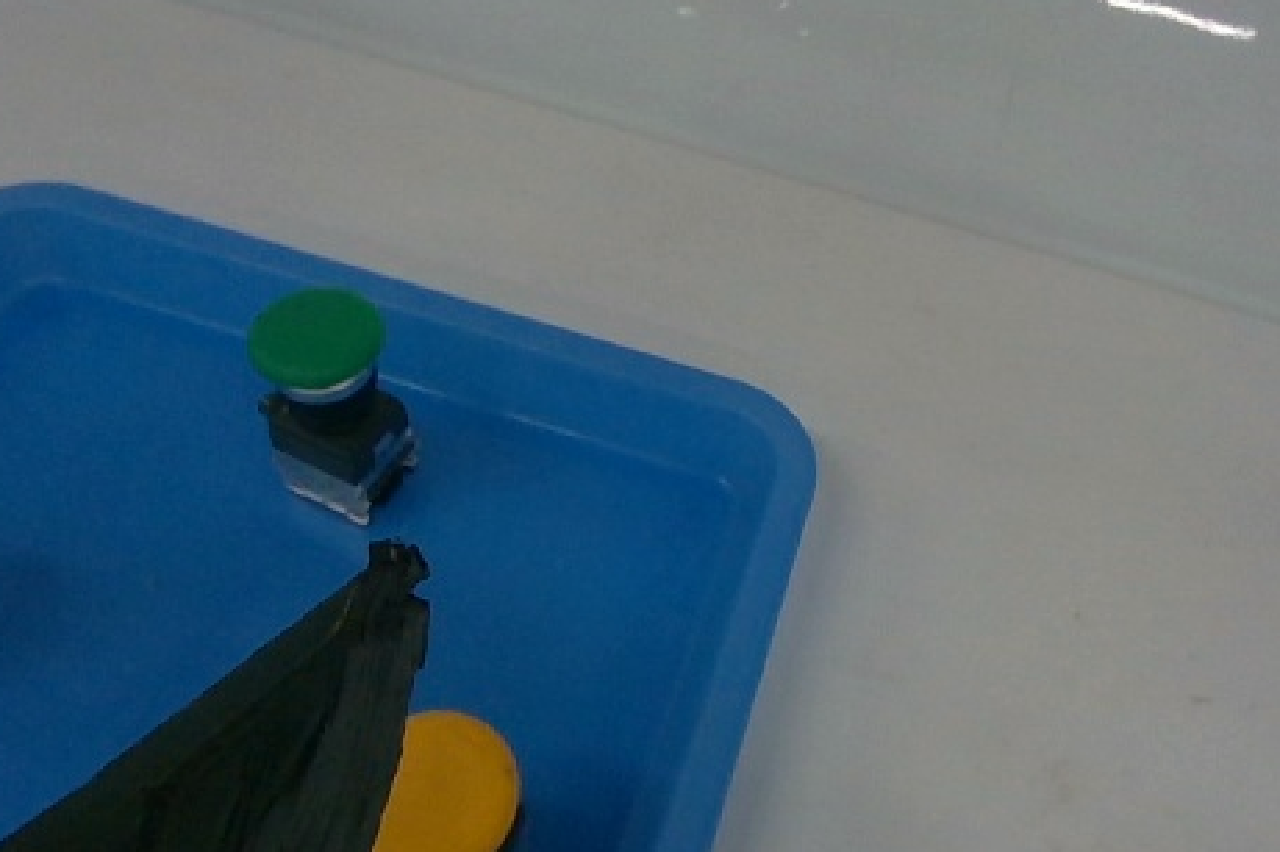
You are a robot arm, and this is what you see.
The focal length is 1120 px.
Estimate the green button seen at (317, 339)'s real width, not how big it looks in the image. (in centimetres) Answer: 3.7 cm.
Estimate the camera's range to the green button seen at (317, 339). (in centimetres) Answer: 31.5 cm.
